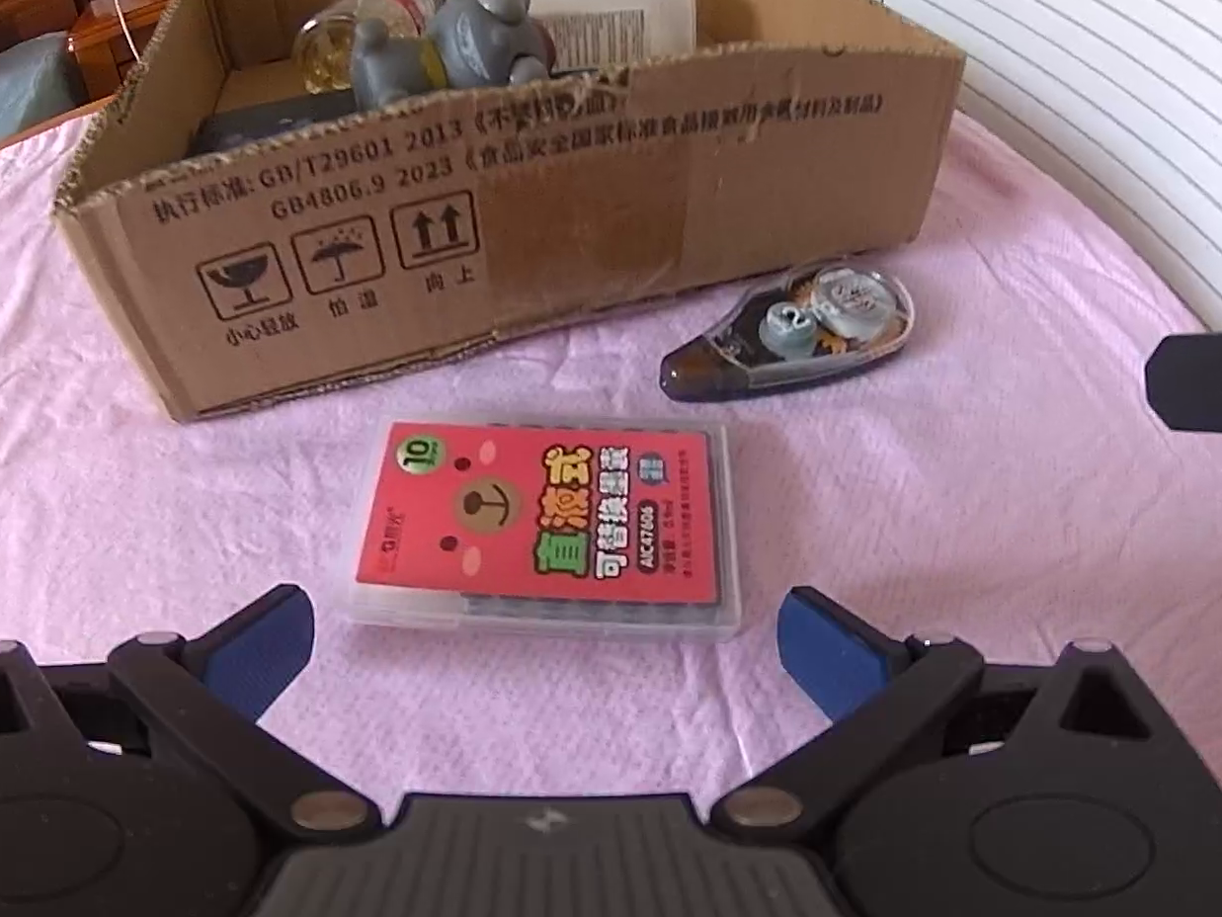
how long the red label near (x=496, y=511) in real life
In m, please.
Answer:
The overall length of the red label near (x=496, y=511) works out to 0.077 m.
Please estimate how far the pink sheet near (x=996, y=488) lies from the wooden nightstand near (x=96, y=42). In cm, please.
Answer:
distance from the pink sheet near (x=996, y=488) to the wooden nightstand near (x=96, y=42) is roughly 94.9 cm
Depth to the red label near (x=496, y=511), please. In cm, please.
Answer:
The red label near (x=496, y=511) lies at roughly 16.3 cm from the camera.
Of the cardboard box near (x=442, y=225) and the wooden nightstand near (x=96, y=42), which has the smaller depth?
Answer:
Measured from the camera, the closer of the cardboard box near (x=442, y=225) and the wooden nightstand near (x=96, y=42) is the cardboard box.
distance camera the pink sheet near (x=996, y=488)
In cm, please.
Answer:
The pink sheet near (x=996, y=488) is at a depth of 17.2 cm.
